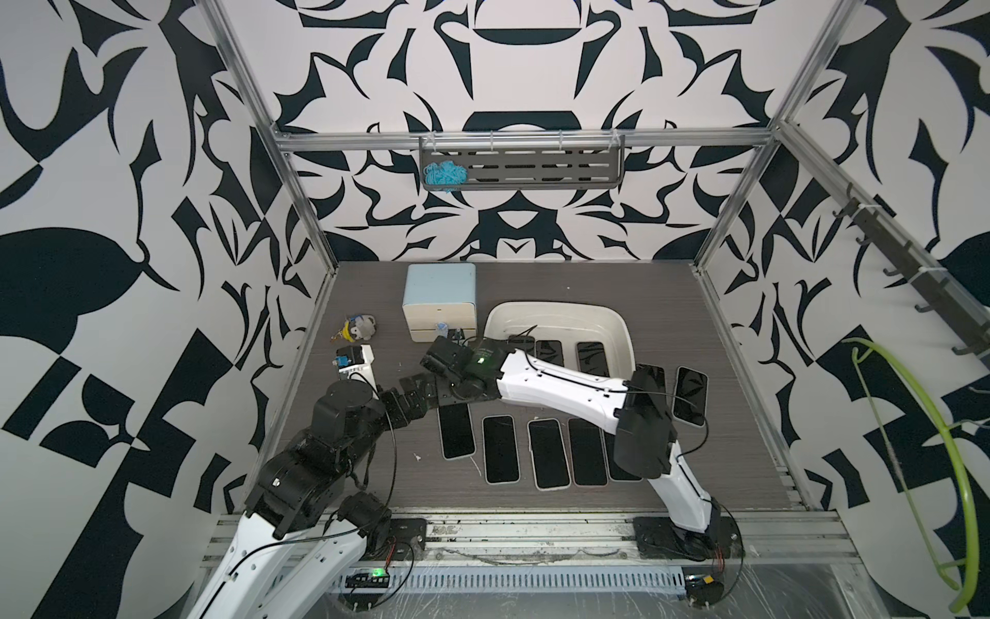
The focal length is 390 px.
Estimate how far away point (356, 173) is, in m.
1.023
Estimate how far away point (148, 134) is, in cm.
62.1
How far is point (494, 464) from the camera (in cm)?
83.5
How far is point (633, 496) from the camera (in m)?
0.807
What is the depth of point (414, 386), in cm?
60.6
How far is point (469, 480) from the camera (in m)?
0.829
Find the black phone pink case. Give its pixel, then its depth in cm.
(499, 431), 88.5 cm
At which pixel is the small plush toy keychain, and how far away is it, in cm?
(360, 328), 101.4 cm
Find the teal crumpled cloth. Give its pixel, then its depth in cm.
(446, 174), 92.2 cm
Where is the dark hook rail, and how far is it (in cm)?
(957, 314), 55.2 cm
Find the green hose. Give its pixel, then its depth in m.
(972, 585), 0.503 m
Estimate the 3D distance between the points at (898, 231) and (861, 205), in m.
0.071
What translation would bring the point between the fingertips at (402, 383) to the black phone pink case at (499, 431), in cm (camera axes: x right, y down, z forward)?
17.5, 14.7, 18.6
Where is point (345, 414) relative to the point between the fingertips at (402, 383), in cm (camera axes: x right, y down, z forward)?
-1.4, -1.0, -22.8
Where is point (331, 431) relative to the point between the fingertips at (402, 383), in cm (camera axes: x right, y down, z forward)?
-2.8, 0.9, -23.2
